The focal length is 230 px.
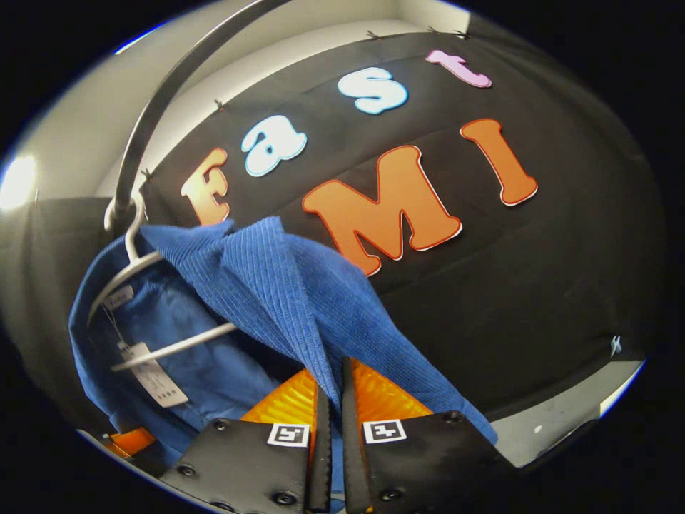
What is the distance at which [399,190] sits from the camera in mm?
569

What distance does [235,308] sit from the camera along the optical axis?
125 mm

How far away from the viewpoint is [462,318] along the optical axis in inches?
22.62

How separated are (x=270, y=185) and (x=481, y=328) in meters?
0.82

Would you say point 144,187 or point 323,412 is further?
point 144,187

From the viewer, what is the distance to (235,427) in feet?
0.19

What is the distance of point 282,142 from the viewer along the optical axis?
635mm

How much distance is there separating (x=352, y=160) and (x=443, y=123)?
318 millimetres

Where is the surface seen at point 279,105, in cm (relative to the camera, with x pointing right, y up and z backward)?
(-21.3, 62.3, -62.6)

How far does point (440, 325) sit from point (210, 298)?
628 millimetres

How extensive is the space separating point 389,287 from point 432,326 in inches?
7.52

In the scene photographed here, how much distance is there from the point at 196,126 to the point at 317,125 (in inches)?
24.92

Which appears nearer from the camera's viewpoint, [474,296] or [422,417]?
[422,417]

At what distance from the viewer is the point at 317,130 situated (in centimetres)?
60.5

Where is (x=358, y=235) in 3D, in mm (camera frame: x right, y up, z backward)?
(43, 64, -606)

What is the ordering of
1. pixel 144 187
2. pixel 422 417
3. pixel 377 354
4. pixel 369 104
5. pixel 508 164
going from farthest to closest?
pixel 144 187 > pixel 369 104 > pixel 508 164 > pixel 377 354 > pixel 422 417

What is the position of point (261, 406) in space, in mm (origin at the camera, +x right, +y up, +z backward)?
(-37, -80, -80)

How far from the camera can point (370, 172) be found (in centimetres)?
58.1

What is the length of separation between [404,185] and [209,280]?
0.56m

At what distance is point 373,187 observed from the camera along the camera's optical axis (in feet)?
1.91

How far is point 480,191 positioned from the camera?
0.52 metres

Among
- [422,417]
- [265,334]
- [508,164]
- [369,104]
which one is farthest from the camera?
[369,104]

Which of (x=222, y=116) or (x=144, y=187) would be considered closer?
(x=222, y=116)
